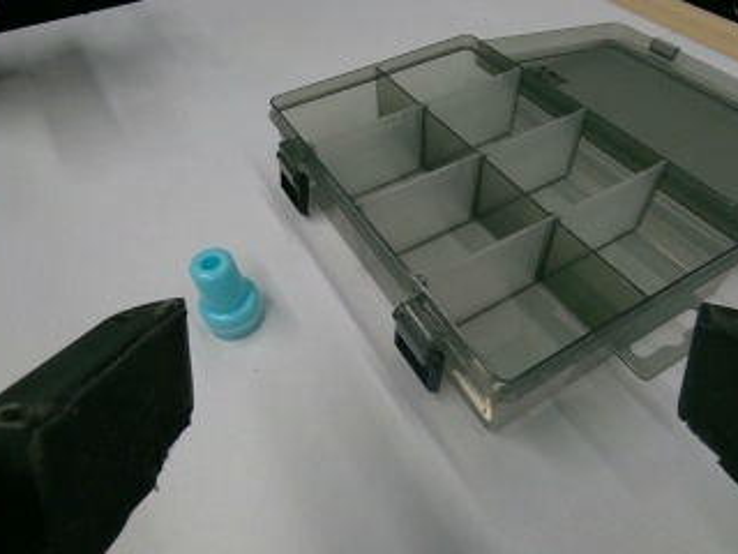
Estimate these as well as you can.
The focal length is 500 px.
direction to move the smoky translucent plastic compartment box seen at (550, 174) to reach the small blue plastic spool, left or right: left
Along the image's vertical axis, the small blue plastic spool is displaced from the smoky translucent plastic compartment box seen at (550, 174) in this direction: down.
